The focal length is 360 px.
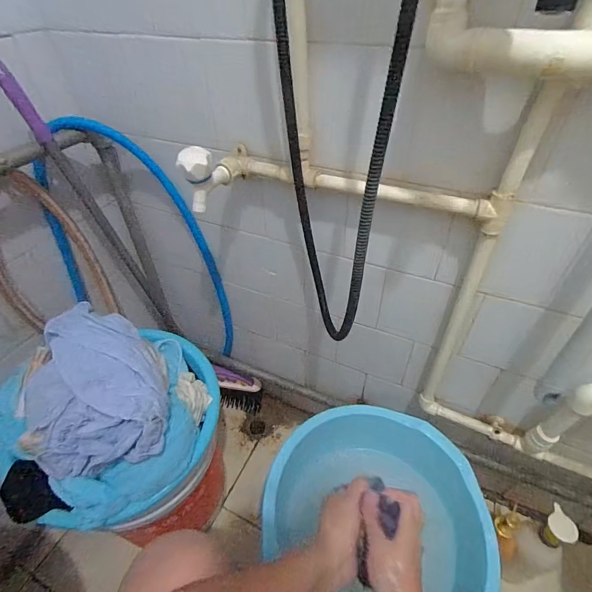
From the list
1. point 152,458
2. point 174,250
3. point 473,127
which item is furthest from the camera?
point 174,250

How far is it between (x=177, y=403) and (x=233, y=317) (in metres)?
0.332

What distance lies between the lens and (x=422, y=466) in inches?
24.52

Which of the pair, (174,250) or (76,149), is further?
(174,250)

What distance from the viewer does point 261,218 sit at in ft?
2.142

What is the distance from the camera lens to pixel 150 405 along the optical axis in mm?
494

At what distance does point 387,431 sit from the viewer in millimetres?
647

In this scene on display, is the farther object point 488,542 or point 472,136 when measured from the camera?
point 488,542

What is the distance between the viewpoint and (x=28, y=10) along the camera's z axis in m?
0.554

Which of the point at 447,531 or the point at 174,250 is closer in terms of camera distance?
the point at 447,531

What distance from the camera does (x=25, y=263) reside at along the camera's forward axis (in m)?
0.634

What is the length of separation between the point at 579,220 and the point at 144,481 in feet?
2.179

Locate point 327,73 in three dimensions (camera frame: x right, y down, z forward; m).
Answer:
(0.039, -0.274, 0.439)

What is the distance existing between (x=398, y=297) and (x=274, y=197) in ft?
0.902

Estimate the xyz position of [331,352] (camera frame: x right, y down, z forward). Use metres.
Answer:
(0.080, 0.127, 0.810)

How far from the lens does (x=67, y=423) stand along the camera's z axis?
483 mm

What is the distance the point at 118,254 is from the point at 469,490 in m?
0.808

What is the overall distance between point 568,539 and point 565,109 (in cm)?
67.5

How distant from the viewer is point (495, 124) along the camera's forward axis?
39.9cm

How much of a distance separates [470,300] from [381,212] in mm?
191

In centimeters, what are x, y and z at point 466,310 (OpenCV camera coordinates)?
(26.5, 2.3, 55.5)

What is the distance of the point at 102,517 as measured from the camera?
502mm

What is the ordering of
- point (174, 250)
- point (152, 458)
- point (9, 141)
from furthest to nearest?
1. point (174, 250)
2. point (9, 141)
3. point (152, 458)
